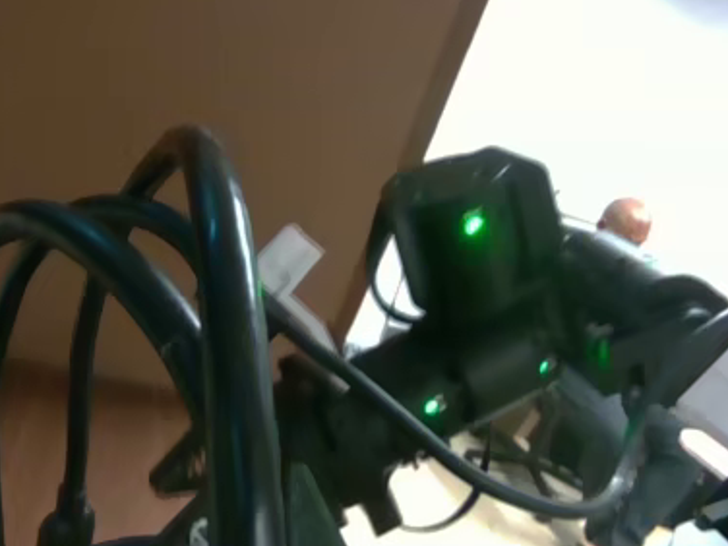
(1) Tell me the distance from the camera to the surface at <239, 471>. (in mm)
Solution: 69
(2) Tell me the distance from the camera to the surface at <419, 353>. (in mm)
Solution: 305
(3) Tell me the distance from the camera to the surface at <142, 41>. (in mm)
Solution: 719
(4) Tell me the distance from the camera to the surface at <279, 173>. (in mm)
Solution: 831
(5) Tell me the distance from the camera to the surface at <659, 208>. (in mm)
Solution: 2904
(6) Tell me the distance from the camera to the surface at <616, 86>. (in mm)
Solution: 2666
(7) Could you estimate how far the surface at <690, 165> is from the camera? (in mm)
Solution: 2866
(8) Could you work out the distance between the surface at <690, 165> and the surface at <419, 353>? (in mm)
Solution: 2931
